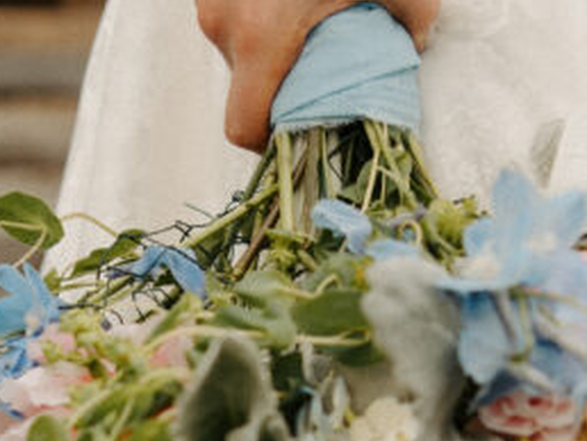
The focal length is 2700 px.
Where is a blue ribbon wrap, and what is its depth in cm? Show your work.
Location: (351, 73)
Edge pixels: (274, 114), (412, 42)
Apparent size = sqrt((412 - 274)**2 + (114 - 42)**2) = 156 px
Real size ~ 7.0 cm
Depth = focal length * real size / apparent size = 2700 * 7.0 / 156 = 121.2 cm
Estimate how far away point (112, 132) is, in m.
1.36
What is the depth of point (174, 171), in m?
1.38
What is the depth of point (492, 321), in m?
1.04
